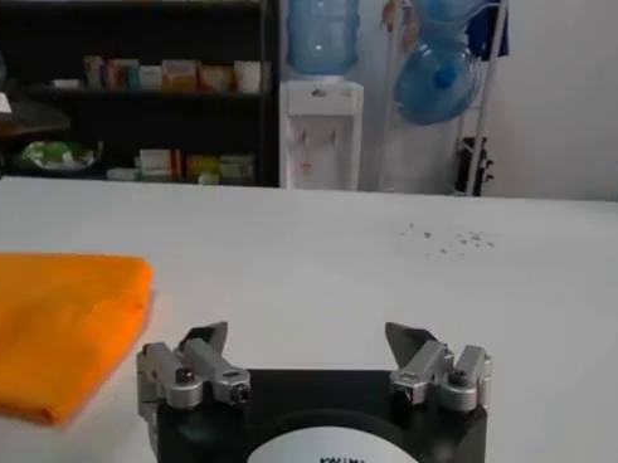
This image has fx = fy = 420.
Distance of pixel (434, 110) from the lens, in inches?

55.9 in.

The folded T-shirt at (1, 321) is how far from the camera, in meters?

0.292 m.

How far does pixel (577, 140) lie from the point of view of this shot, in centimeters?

181.2 cm.

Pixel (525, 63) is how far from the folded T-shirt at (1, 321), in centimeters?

192.5 cm.

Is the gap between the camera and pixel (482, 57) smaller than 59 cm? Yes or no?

No.

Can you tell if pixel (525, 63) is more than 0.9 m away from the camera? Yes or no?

Yes.

